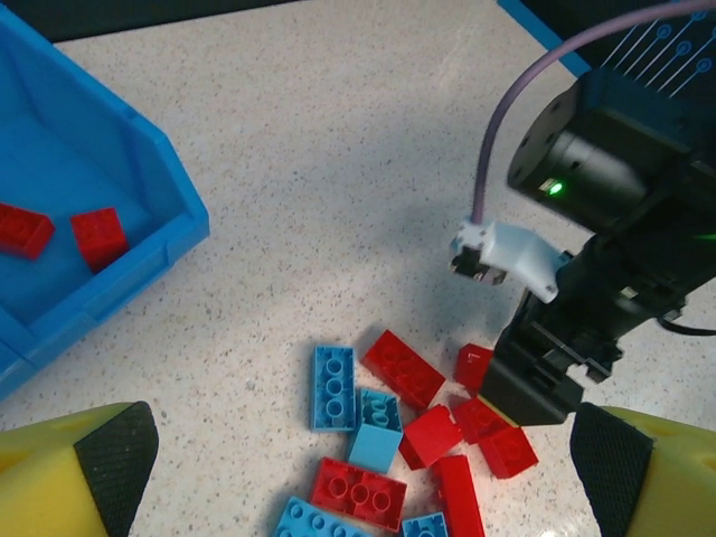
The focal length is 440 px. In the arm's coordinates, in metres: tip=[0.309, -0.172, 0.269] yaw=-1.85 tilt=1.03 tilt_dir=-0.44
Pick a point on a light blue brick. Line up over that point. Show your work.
Light blue brick: at (304, 521)
Spot straight below the gripper: (272, 494)
Offset right in the picture ≈ 0.021 m
Offset up in the picture ≈ -0.017 m
Picture right, in the arm's axes = (cos(yaw), sin(yaw)) = (cos(-1.85), sin(-1.85)) = (-0.276, -0.961)
Picture up, in the arm's axes = (-sin(yaw), cos(yaw)) = (0.961, -0.276)
Move = offset right · picture right + offset up · picture up = 0.021 · (-0.276, -0.961) + (-0.017) · (0.961, -0.276) = (-0.022, -0.015) m
Target = tip + move = (0.309, -0.172) + (-0.022, -0.015) = (0.287, -0.187) m
Distance to move = √((-0.022)² + (-0.015)²) = 0.027 m
Lined up before moving (within 0.02 m)? 0.027 ≥ 0.02, so no
